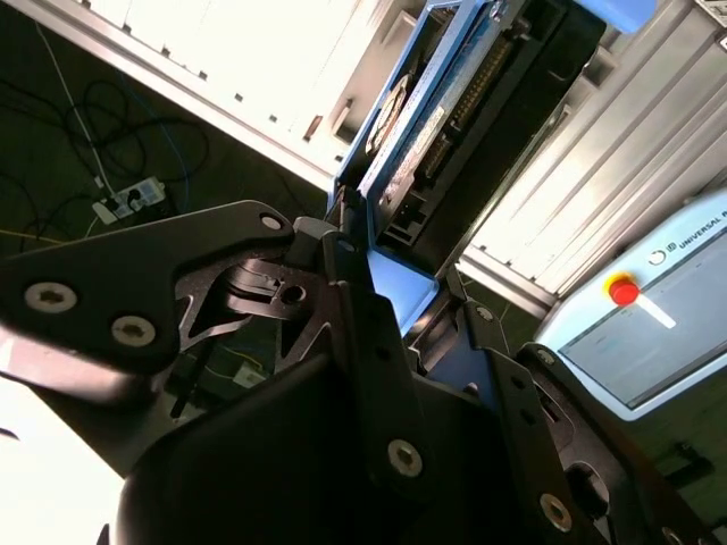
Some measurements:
What depth does the camera see point (314, 421) at, in cm? Leave out the unit.

7.1

which is nearer, point (383, 378) or point (182, 58)

point (383, 378)

How far back from the lens is point (498, 242), in cm? Leave out the unit.

53.0

Quick one: depth of point (102, 386), in cm? Leave out the unit.

6.2

Work out how far point (57, 325) is from the camera's viewpoint. Use cm. Leave out the unit.

6.1

